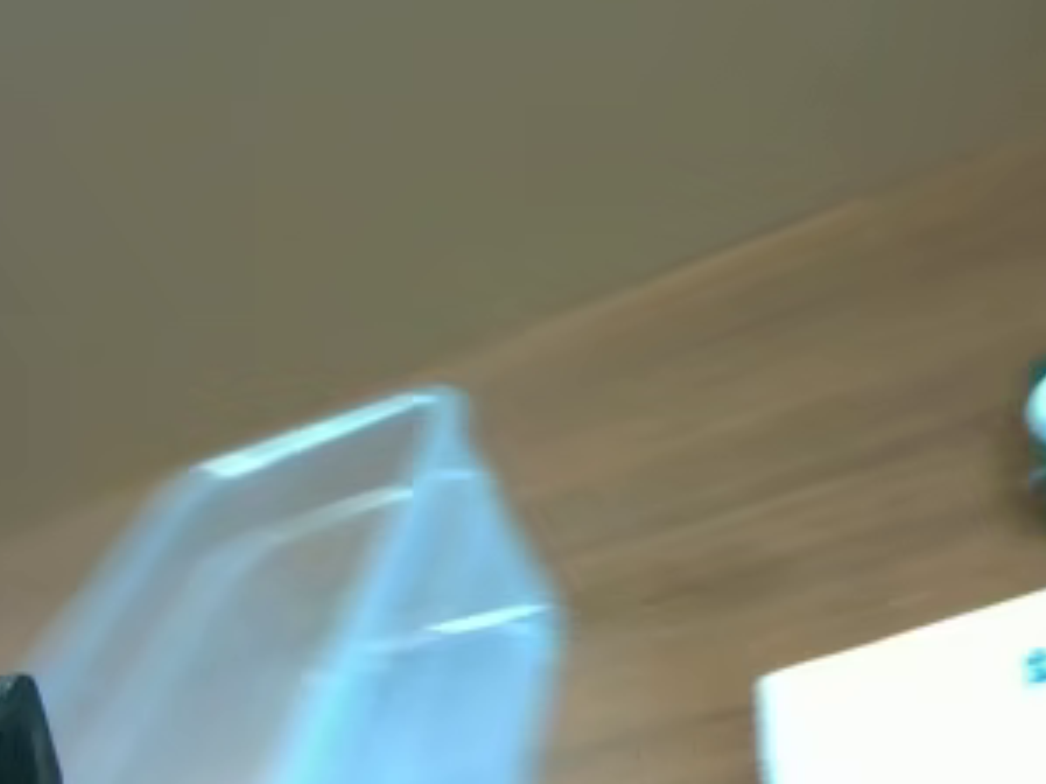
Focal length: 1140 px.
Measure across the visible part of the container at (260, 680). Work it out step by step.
Real size: about 16.5 cm
Edges: (36, 672), (550, 672)
Apparent size = 550 - 36 = 514 px
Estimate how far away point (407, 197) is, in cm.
62.7
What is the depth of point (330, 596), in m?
0.438
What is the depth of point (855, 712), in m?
0.274
